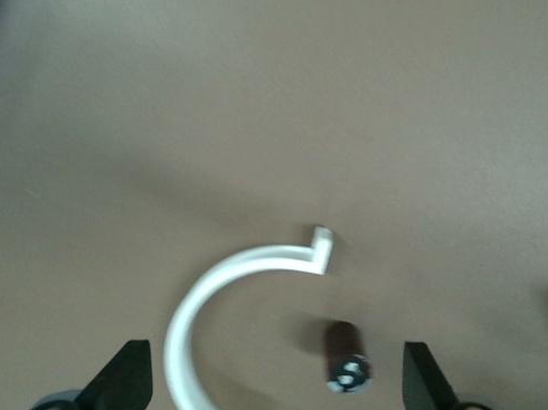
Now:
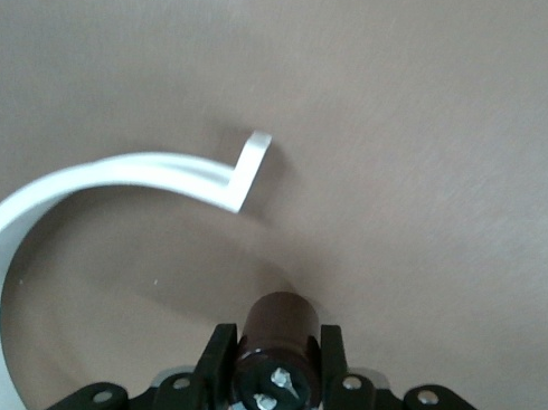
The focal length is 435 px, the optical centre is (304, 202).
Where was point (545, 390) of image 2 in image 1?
[506, 340]
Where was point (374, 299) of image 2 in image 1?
[399, 305]
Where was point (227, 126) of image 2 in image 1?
[302, 225]
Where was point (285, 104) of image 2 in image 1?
[332, 208]
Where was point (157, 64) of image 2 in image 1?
[258, 198]
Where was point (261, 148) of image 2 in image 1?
[328, 240]
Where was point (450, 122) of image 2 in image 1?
[424, 202]
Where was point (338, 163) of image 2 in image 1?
[366, 234]
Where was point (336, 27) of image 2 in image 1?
[353, 163]
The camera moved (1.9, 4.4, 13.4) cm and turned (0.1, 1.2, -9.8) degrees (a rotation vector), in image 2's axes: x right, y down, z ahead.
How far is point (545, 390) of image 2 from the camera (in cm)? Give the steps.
In image 1: (506, 340)
Lens distortion: small
Corrected for the turn = (506, 340) rotated by (-0.1, -1.2, 9.8) degrees = (469, 371)
Shift in x = 469 - 545 = -76 px
Pixels from centre = 469 - 304 = 165 px
Depth = (focal length * move right - pixels from centre * move ahead) / shift = (435 * 1.9 - 165 * 13.4) / (-76) = (826.5 - 2211) / (-76) = -1384.5 / (-76) = 18.2 cm
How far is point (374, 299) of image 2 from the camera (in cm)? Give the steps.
In image 1: (399, 305)
Lens distortion: small
Corrected for the turn = (399, 305) rotated by (-0.1, -1.2, 9.8) degrees = (371, 319)
Shift in y = 319 - 299 = 20 px
Pixels from centre = 319 - 202 = 117 px
Depth = (focal length * move down - pixels from centre * move ahead) / shift = (435 * 4.4 - 117 * 13.4) / 20 = (1914 - 1567.8) / 20 = 346.2 / 20 = 17.3 cm
